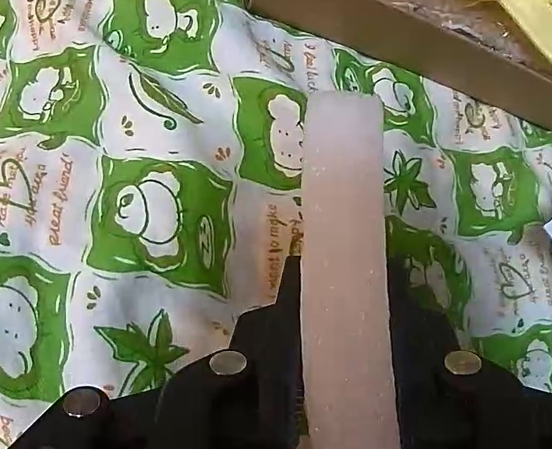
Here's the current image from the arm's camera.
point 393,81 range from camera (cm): 18
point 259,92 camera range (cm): 15
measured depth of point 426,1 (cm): 16
